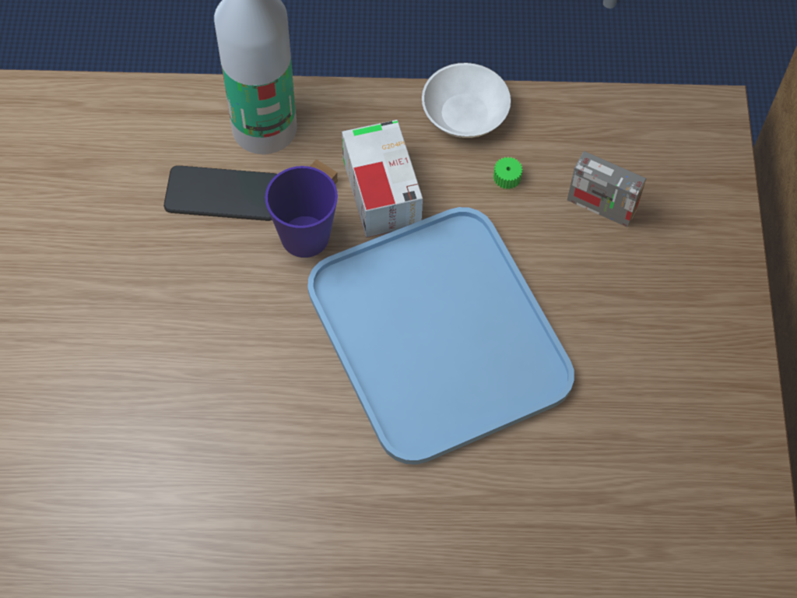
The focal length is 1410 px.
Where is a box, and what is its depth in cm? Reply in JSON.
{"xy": [605, 188], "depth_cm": 179.4}
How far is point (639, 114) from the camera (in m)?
1.927
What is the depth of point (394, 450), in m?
1.681
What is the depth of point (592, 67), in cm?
297.4
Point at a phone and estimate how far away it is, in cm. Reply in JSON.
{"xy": [218, 192], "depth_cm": 185.0}
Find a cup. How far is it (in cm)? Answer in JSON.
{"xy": [302, 207], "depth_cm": 182.5}
